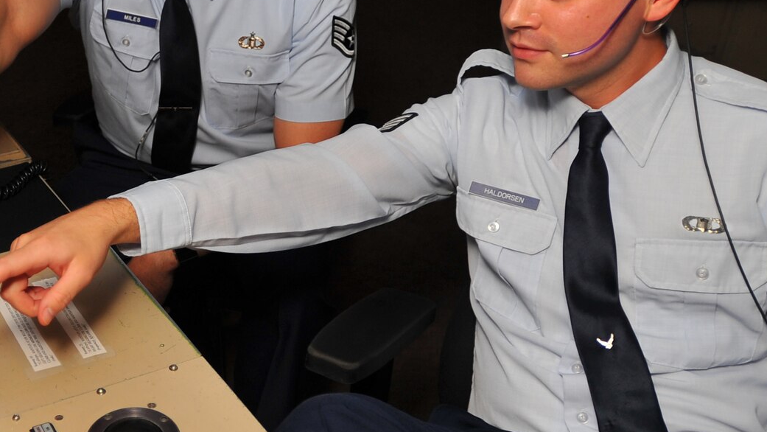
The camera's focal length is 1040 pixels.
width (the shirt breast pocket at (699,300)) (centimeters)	12.5
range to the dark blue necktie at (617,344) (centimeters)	101.8
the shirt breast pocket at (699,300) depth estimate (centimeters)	101.5
